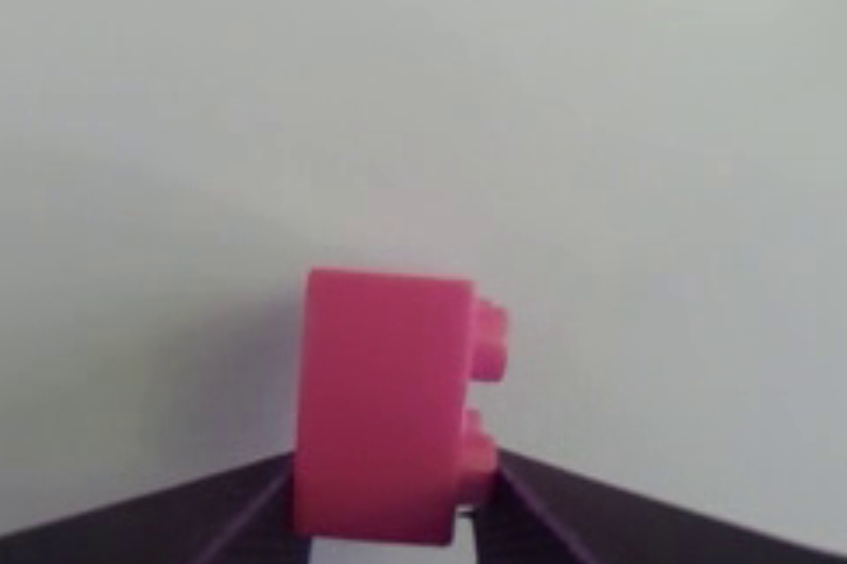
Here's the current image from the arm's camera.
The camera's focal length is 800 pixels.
How wide is the small red brick seen at (386, 401) from the gripper's point of view (centimeters)? No need to be exact.
about 2 cm
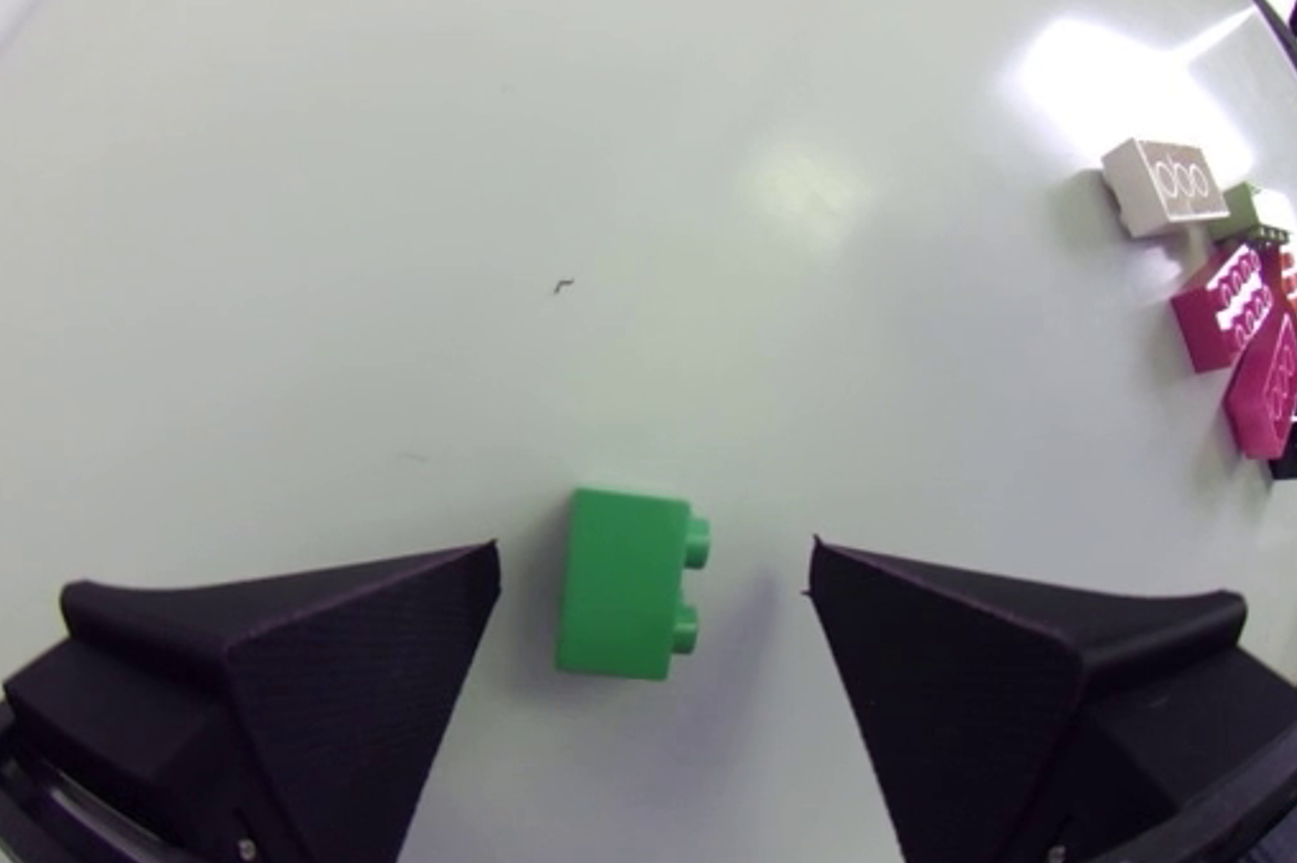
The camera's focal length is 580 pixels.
How wide is the small green brick seen at (621, 583) from the gripper's point of view (centimeters)? No need to be exact.
about 2 cm
